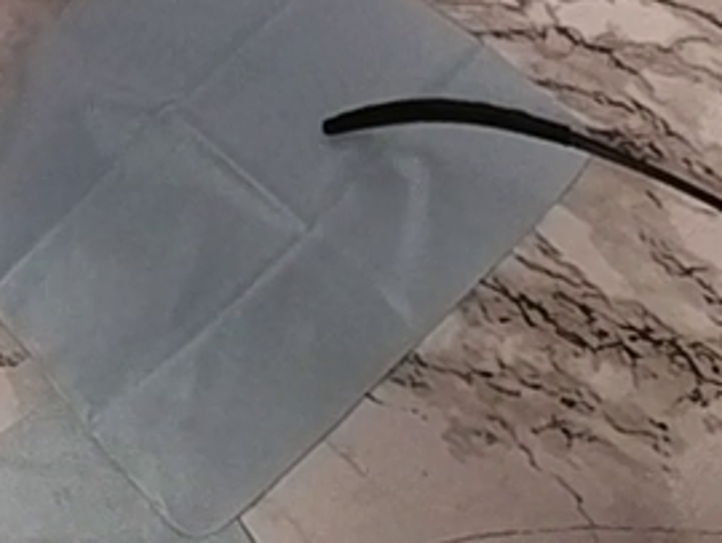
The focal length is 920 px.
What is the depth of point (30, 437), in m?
0.205
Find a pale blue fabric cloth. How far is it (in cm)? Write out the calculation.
Position in the image: (212, 268)
Endpoints: (47, 371), (416, 2)
Size in the image = √((416 − 47)² + (371 − 2)²) = 522 px
Physical size ≈ 13.2 cm
Depth = focal length × physical size / size in the image = 920 × 13.2 / 522 = 23.3 cm
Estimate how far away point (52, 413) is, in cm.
20.7
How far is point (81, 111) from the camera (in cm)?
23.8
